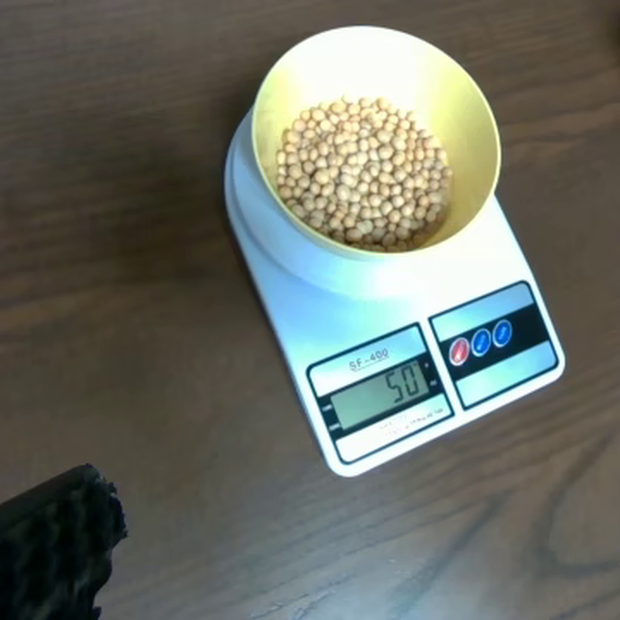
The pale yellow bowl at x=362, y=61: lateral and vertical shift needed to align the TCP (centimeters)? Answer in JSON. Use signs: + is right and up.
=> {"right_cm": -1.3, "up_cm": 6.1}
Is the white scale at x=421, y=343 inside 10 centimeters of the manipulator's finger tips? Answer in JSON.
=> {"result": false}
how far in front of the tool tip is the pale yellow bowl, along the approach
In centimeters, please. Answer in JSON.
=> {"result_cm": 24.5}
